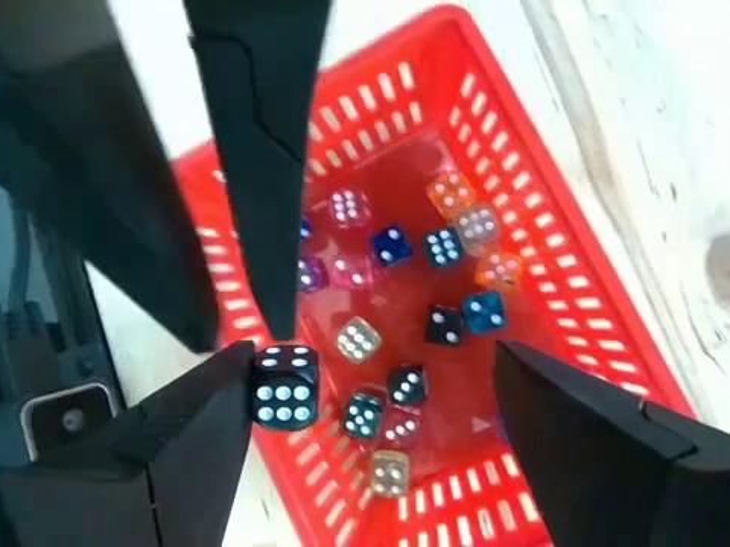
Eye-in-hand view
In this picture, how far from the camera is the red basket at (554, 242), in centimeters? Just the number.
15.4
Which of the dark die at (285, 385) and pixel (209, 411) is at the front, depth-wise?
pixel (209, 411)
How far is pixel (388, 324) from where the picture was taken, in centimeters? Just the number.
19.8
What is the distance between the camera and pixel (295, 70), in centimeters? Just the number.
5.9
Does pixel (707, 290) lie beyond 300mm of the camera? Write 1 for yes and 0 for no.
0
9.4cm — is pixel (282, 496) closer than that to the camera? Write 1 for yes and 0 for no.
0
